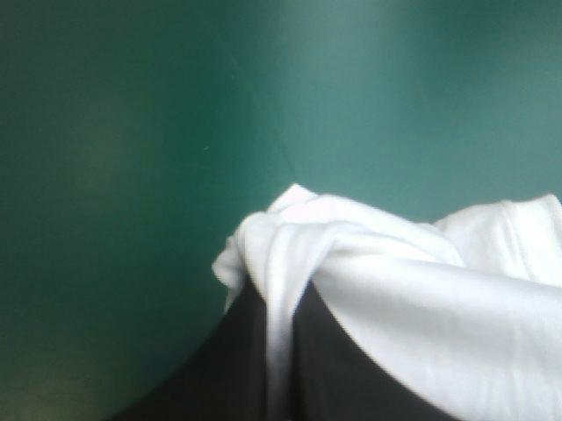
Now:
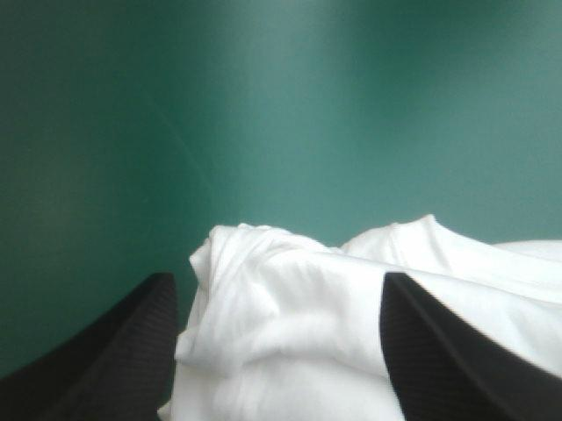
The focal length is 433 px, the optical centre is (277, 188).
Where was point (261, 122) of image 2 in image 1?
[344, 65]
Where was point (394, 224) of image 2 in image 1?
[506, 202]
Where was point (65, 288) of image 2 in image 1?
[112, 239]
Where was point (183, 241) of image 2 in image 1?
[247, 198]
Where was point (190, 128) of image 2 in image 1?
[260, 66]
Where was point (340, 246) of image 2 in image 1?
[433, 223]
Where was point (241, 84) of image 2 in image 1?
[322, 18]
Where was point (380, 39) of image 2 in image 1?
out of view
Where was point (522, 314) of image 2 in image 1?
out of view
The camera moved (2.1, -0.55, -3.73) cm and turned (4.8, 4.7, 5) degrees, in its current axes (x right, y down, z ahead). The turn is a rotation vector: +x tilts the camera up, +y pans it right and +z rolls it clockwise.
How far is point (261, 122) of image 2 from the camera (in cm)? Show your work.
Match in image 1: (344, 65)
Lens distortion: small
Without the rotation = (344, 65) rotated by (-4.8, -4.7, -5) degrees = (298, 101)
Parallax in x = 298 - 261 = 37 px
Pixels from centre = 298 - 277 = 21 px
Depth = (focal length × move right - pixels from centre × move ahead) / parallax = (433 × 2.1 - 21 × (-3.73)) / 37 = (909.3 - (-78.33)) / 37 = 987.63 / 37 = 26.7 cm
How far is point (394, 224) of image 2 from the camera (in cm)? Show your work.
Match in image 1: (506, 202)
Lens distortion: small
Without the rotation = (506, 202) rotated by (-4.8, -4.7, -5) degrees = (465, 219)
Parallax in x = 465 - 394 = 71 px
Pixels from centre = 465 - 277 = 188 px
Depth = (focal length × move right - pixels from centre × move ahead) / parallax = (433 × 2.1 - 188 × (-3.73)) / 71 = (909.3 - (-701.24)) / 71 = 1610.54 / 71 = 22.7 cm
